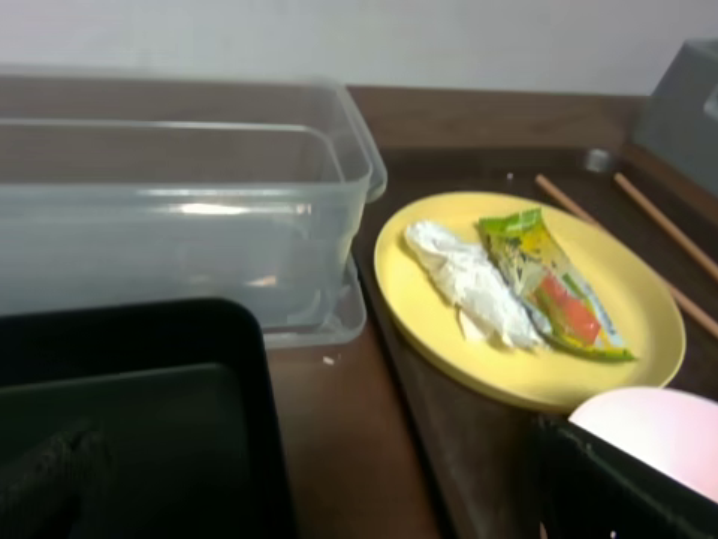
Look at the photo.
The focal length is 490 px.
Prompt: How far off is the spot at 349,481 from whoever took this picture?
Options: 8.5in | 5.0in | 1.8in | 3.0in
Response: 8.5in

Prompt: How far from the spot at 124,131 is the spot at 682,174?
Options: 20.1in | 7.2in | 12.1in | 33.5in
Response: 20.1in

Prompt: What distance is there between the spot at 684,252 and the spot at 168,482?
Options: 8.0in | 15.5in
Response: 15.5in

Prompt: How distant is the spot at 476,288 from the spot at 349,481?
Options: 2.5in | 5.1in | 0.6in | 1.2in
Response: 5.1in

